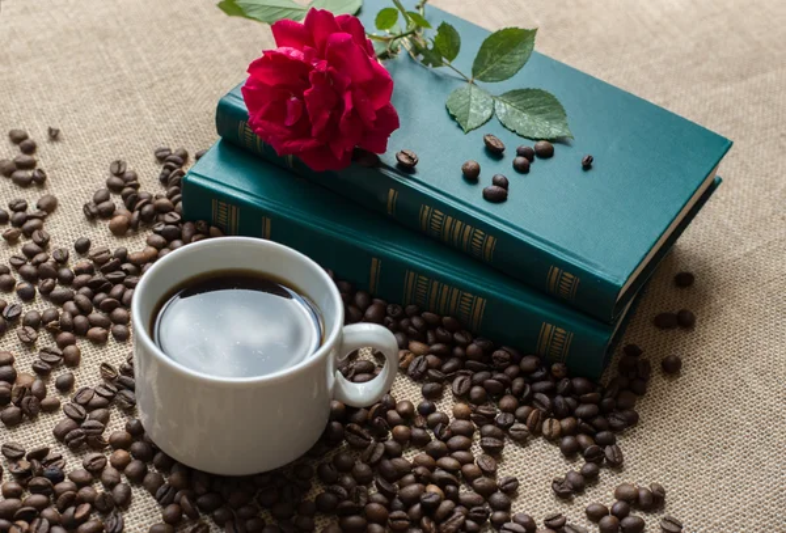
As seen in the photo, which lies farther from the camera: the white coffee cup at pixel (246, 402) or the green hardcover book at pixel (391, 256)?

The green hardcover book.

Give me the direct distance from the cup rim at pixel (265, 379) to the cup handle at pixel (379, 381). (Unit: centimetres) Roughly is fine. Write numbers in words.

Seven centimetres.

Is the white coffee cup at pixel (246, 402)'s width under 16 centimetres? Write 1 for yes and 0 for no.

1

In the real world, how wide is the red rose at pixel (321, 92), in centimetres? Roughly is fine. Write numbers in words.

Seven centimetres.

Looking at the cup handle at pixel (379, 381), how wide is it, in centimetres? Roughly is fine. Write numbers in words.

Two centimetres.

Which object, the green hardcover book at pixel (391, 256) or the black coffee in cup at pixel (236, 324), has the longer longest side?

The green hardcover book.

